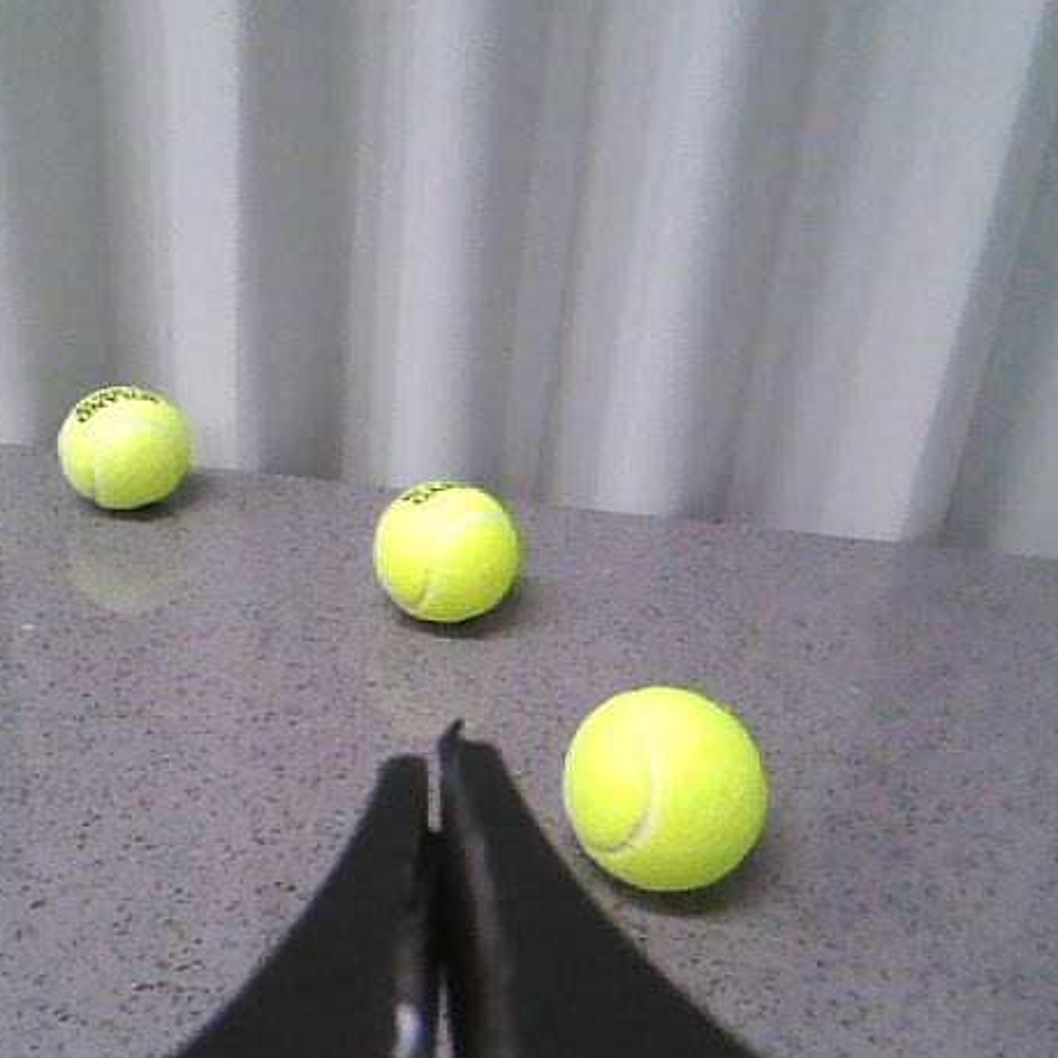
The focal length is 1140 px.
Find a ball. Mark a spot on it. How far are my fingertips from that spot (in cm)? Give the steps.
Where the fingertips would meet: pixel (450, 834), depth ≈ 11.7 cm
Ball: pixel (665, 788), depth ≈ 35.6 cm
Ahead = object depth − fingertip depth = 35.6 − 11.7 = 23.9 cm
Right of the fingertips ≈ 7.3 cm
Down from the fingertips ≈ 5.1 cm
Straight-line distance = √(ahead² + right² + down²) = √(23.9² + 7.3² + 5.1²) = 25.5 cm
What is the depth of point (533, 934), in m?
0.08
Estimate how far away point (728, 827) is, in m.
0.36
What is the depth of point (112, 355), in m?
0.71
